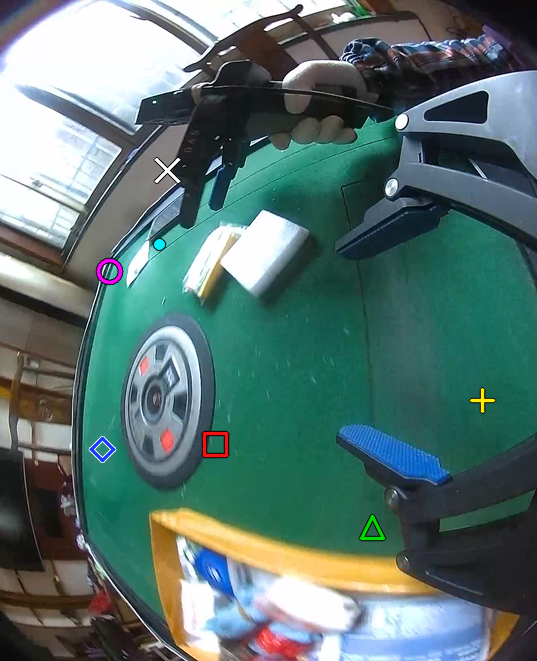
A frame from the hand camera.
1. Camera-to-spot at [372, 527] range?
~0.123m
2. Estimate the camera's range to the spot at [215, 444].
~0.215m
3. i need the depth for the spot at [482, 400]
~0.110m
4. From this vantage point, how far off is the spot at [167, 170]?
~0.998m
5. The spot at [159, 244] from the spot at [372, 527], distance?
~0.516m
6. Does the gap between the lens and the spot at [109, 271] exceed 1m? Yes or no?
no
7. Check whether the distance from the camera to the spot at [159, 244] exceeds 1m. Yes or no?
no
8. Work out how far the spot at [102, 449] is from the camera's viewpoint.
~0.360m
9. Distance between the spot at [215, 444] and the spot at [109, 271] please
~0.646m
